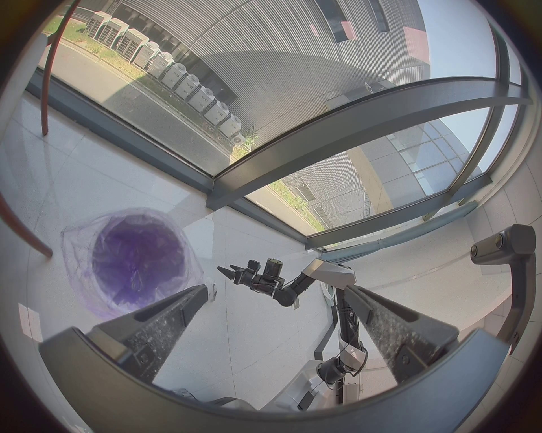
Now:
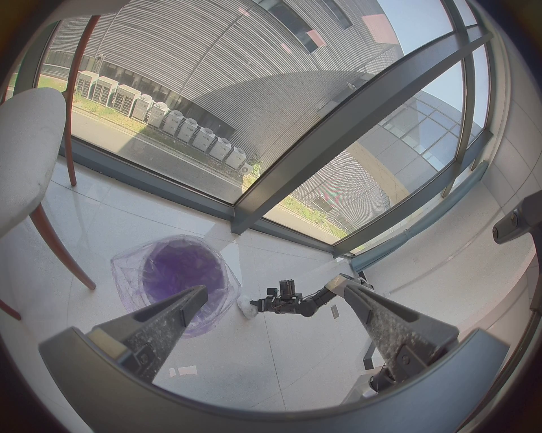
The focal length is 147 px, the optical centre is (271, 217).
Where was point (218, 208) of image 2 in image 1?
[197, 178]
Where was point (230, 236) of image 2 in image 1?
[204, 211]
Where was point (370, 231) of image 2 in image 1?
[345, 232]
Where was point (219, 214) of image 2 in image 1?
[197, 185]
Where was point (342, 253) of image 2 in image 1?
[315, 246]
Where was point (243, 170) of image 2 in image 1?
[235, 140]
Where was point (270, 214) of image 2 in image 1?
[252, 195]
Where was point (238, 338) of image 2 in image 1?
[197, 318]
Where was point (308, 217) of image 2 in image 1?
[289, 206]
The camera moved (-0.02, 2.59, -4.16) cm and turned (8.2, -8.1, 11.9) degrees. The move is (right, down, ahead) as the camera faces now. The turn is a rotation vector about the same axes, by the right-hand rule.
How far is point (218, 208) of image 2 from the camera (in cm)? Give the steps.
Match in image 1: (197, 178)
Lens distortion: too large to triangulate
Estimated depth ≈ 75.3 cm
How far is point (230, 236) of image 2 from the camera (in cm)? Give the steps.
Match in image 1: (204, 211)
Lens distortion: small
With the camera's turn undone = (204, 211) rotated by (-8.2, 8.1, -11.9) degrees = (229, 243)
Disparity in y = 243 − 236 = 7 px, too small to triangulate
Estimated depth ≈ 77.2 cm
